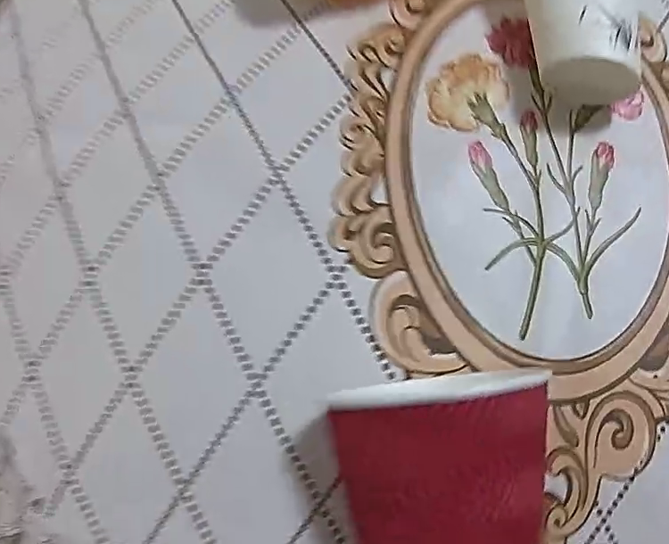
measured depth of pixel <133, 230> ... 28.7 cm
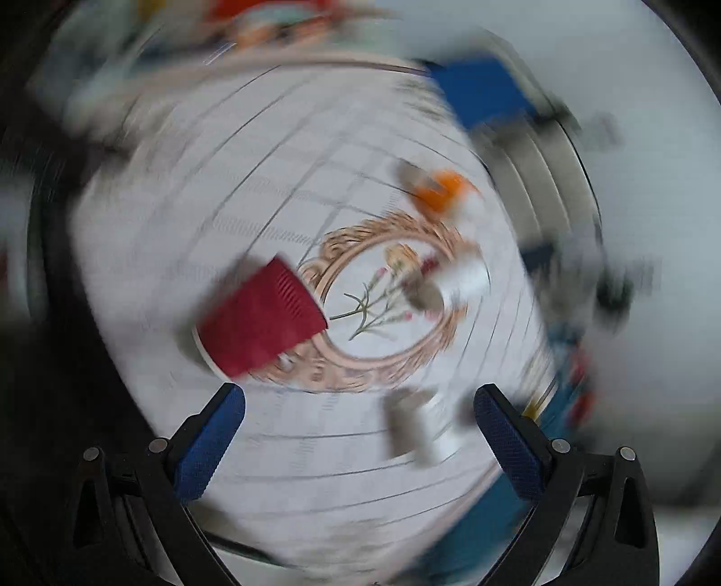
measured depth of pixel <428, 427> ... 30.4 cm
